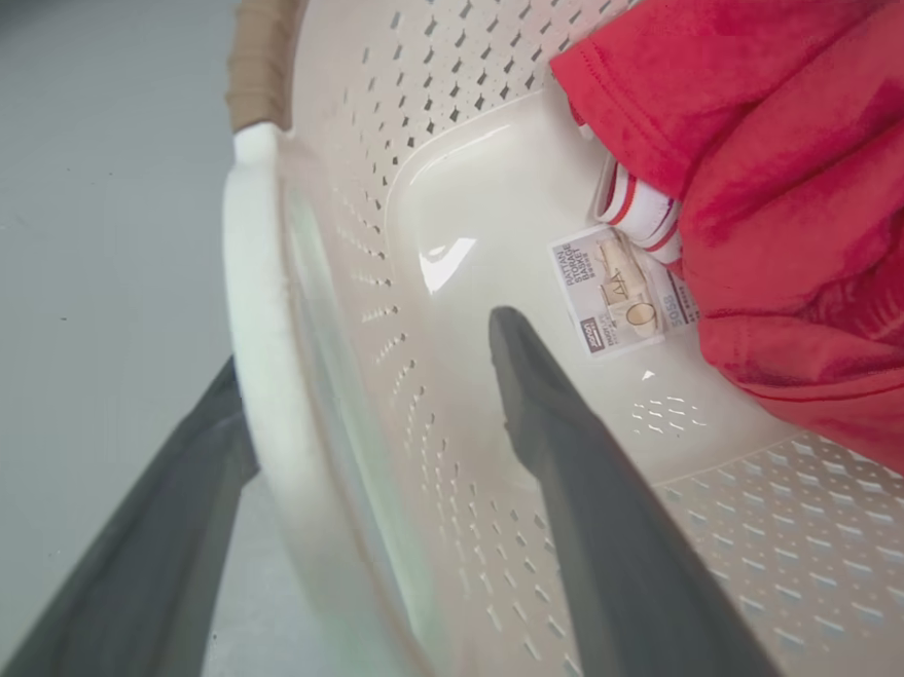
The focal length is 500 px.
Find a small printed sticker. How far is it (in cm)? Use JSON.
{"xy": [627, 298], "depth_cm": 25.9}
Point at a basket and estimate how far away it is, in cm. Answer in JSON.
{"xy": [412, 149], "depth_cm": 23.9}
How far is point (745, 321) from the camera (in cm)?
21.6
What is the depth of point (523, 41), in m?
0.21
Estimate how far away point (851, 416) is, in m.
0.20
